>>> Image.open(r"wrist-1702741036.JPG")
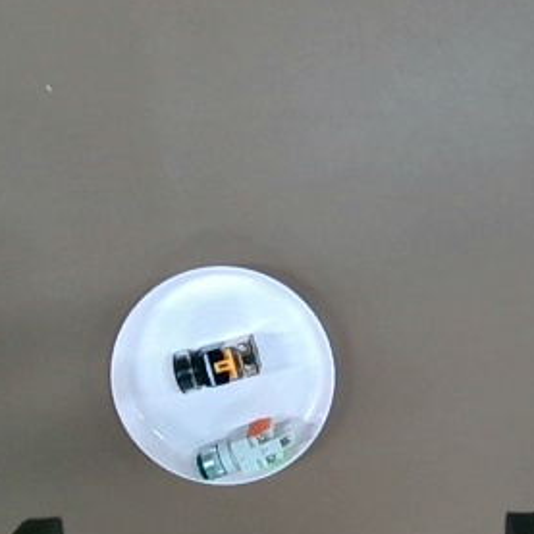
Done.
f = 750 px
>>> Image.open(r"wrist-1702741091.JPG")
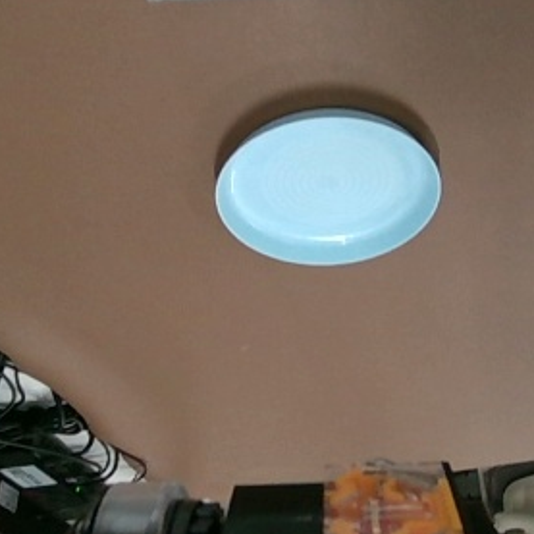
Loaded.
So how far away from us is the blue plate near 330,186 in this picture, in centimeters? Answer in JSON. {"value_cm": 64.4}
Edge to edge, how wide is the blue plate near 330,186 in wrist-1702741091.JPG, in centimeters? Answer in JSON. {"value_cm": 18.8}
